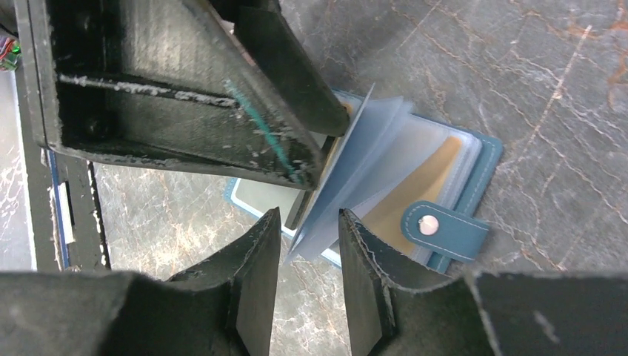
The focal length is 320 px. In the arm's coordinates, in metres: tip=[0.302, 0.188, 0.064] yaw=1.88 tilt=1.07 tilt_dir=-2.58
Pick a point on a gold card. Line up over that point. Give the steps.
Gold card: pixel (422, 185)
Where the gripper would land: (348, 216)
Gap right in the picture: about 0.047 m
Gap up in the picture: about 0.015 m
Picture right, in the arm's axes = (cos(yaw), sin(yaw)) = (cos(1.88), sin(1.88)) = (-0.304, 0.953)
Picture up, in the arm's axes = (-sin(yaw), cos(yaw)) = (-0.953, -0.304)
Move = gap right * picture right + gap up * picture up = 0.047 * (-0.304, 0.953) + 0.015 * (-0.953, -0.304) = (-0.029, 0.040) m
New position = tip + move = (0.302, 0.188) + (-0.029, 0.040) = (0.273, 0.228) m
Length of the move = sqrt((-0.029)^2 + 0.040^2) = 0.049 m
Lined up already (within 0.02 m)? 0.049 >= 0.02, so no
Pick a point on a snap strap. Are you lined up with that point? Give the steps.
Snap strap: pixel (444, 225)
Where the gripper would land: (348, 216)
Gap right in the picture: about 0.057 m
Gap up in the picture: about -0.006 m
Picture right, in the arm's axes = (cos(yaw), sin(yaw)) = (cos(1.88), sin(1.88)) = (-0.304, 0.953)
Picture up, in the arm's axes = (-sin(yaw), cos(yaw)) = (-0.953, -0.304)
Move = gap right * picture right + gap up * picture up = 0.057 * (-0.304, 0.953) + (-0.006) * (-0.953, -0.304) = (-0.012, 0.056) m
New position = tip + move = (0.302, 0.188) + (-0.012, 0.056) = (0.290, 0.244) m
Length of the move = sqrt((-0.012)^2 + 0.056^2) = 0.057 m
Lined up (within 0.02 m)? 0.057 >= 0.02, so no
